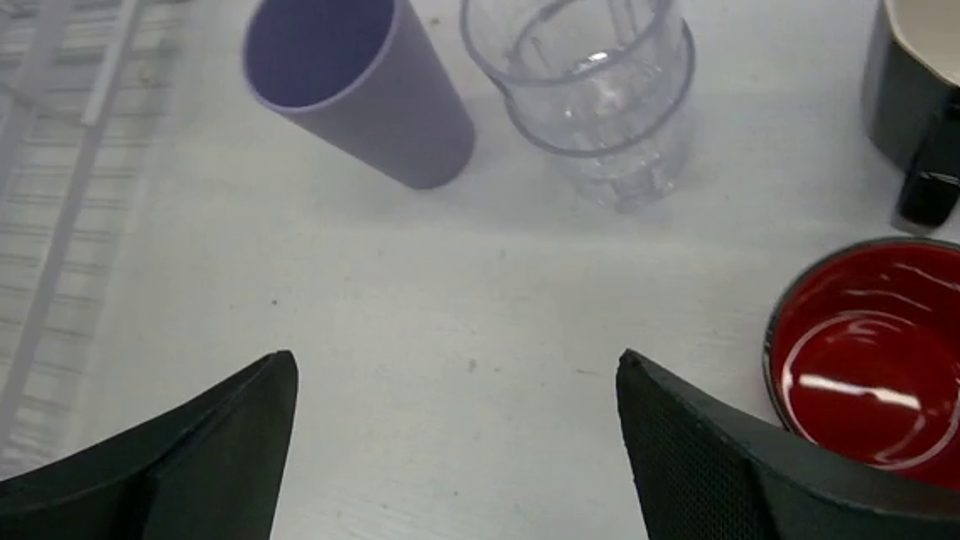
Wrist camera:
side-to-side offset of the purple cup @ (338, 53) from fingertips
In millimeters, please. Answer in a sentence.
Laterally, the purple cup @ (338, 53) lies away from the gripper tips by 65 millimeters to the left.
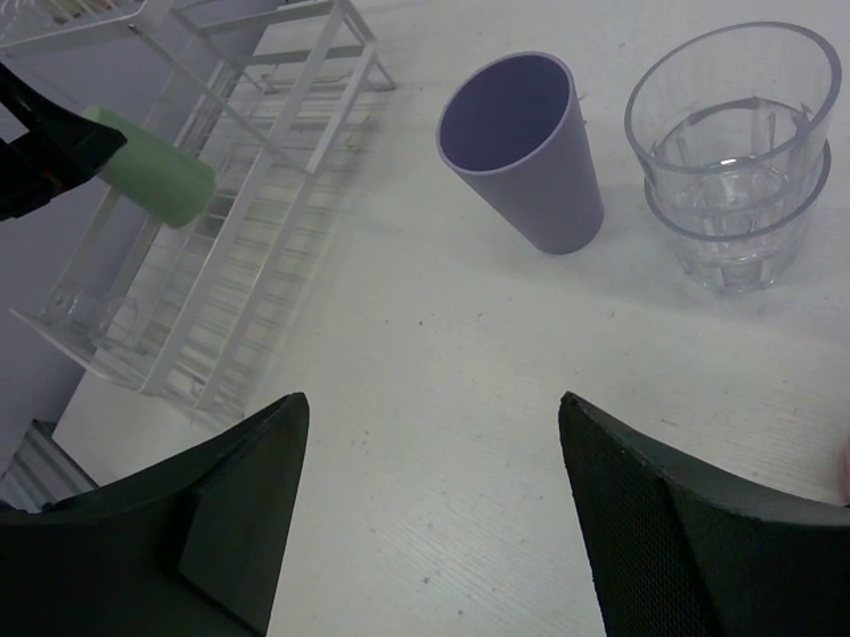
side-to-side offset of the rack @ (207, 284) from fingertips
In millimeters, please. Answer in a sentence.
Laterally, the rack @ (207, 284) lies away from the gripper tips by 193 millimeters to the left.
